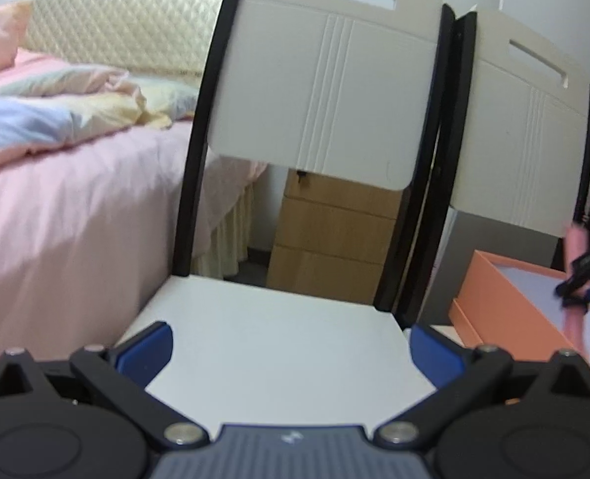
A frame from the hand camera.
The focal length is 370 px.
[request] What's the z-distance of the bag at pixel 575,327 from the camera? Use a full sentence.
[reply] The camera depth at the bag at pixel 575,327 is 361 millimetres.
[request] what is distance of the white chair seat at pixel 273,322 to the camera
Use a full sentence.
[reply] The white chair seat at pixel 273,322 is at a depth of 467 millimetres.
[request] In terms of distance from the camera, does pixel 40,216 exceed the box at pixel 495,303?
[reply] no
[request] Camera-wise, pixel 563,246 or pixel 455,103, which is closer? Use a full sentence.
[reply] The nearer to the camera, of pixel 563,246 and pixel 455,103, is pixel 455,103.
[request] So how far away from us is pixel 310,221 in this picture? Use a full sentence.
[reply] Pixel 310,221 sits 1039 millimetres from the camera.
